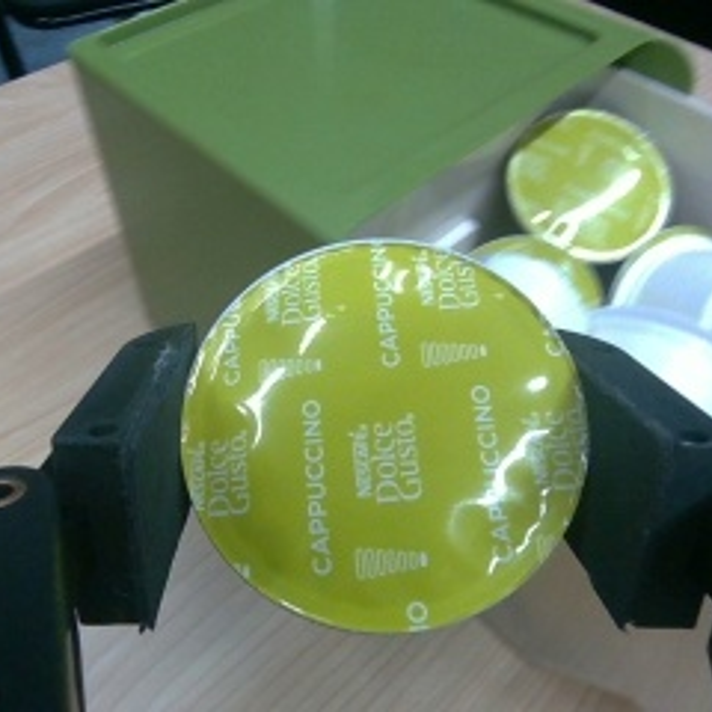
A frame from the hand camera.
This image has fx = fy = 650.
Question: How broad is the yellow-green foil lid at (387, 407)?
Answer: Looks like 4.8 cm.

